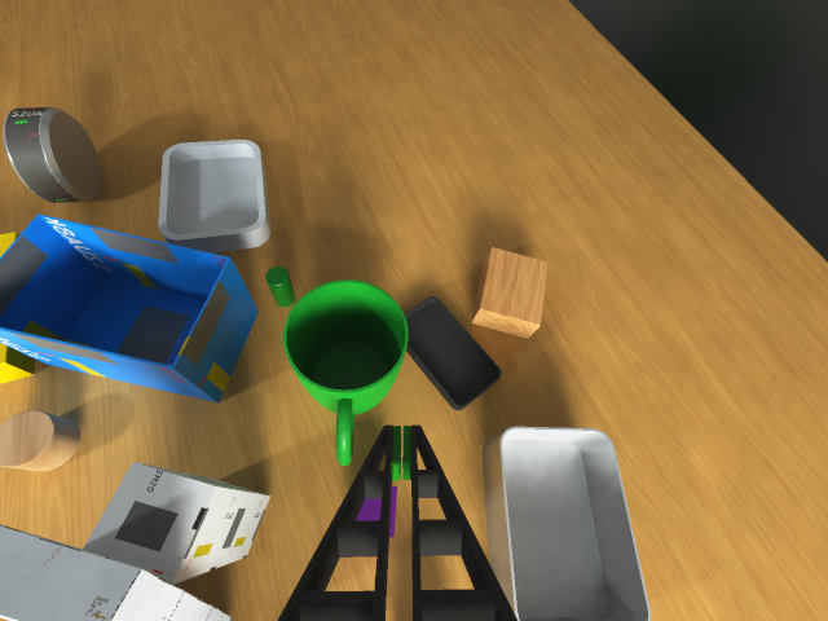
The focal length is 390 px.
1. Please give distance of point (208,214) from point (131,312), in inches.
4.9
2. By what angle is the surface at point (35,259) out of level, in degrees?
90
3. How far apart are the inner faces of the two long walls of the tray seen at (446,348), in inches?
2.1
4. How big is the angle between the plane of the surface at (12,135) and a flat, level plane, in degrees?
24
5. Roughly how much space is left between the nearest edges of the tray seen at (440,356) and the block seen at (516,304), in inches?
0.6
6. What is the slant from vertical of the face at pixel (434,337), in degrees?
90
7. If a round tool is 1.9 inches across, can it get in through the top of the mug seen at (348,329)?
yes
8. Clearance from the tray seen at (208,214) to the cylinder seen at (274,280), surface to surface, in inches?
2.3
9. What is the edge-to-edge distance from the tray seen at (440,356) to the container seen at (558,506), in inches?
1.3
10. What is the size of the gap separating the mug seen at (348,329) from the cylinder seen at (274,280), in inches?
2.1
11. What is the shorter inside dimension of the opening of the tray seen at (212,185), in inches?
3.4
